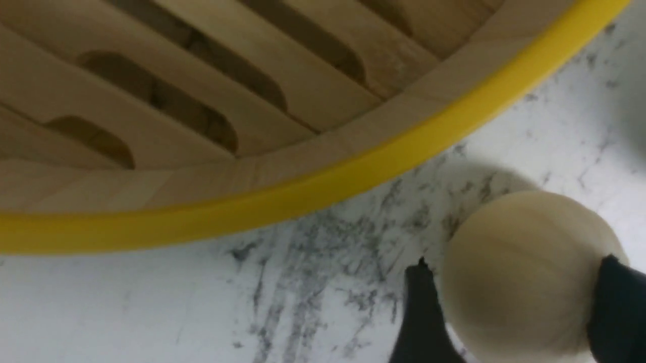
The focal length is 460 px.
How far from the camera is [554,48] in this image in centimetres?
7.0

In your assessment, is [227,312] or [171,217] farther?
[227,312]

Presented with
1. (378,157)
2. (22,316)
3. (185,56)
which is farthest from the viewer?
(22,316)

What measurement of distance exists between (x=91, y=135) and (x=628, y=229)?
158mm

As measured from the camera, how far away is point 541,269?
0.371 feet

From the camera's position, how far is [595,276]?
0.113 m

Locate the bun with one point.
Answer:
(519, 282)

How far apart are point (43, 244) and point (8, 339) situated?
92mm

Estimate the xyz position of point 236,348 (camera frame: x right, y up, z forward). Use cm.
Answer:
(-3.0, -5.0, 14.5)

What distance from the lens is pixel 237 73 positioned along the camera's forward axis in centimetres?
9.9

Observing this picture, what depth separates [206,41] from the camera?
9.7 centimetres

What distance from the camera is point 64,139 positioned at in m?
0.097

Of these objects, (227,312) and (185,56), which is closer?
(185,56)

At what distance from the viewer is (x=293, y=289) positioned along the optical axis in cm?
14.3

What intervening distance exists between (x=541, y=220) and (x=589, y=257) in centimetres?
1.4

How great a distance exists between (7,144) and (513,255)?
0.119 meters

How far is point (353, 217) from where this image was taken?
13.9 centimetres

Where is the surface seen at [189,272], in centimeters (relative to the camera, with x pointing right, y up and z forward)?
(-4.3, -2.5, 13.8)
